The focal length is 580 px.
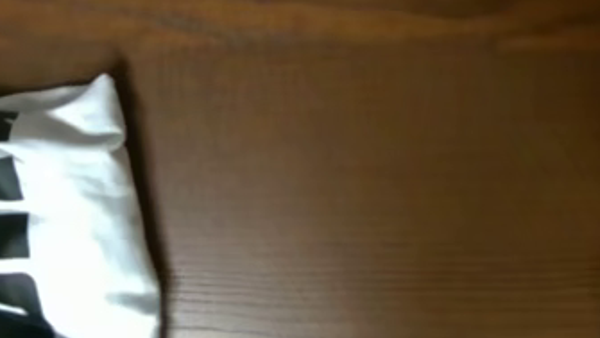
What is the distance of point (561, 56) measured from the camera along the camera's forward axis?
30.9 centimetres

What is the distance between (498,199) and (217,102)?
0.513 feet

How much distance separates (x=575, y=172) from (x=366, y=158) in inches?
4.37

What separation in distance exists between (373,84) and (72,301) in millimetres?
187

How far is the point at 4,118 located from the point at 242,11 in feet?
0.42

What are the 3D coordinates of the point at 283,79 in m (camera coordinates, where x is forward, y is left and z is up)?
(0.301, 0.009, 0.045)

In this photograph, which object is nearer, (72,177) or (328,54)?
(72,177)

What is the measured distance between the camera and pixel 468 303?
1.045 feet

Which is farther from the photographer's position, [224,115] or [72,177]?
[224,115]

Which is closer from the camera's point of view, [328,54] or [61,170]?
[61,170]

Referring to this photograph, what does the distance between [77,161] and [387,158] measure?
6.11 inches

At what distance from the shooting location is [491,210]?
1.031 feet

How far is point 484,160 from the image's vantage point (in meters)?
0.31

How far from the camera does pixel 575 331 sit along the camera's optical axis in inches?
12.73

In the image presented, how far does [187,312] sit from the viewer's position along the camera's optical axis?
31.0cm

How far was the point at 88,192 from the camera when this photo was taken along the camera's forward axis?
0.28 metres

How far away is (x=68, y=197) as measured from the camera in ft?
0.90

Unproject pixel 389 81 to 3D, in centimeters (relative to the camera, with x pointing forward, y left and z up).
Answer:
(30.5, -4.5, 4.4)

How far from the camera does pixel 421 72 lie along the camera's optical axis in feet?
1.00

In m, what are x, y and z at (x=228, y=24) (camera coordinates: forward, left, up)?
(0.297, 0.036, 0.072)

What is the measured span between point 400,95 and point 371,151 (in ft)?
0.10
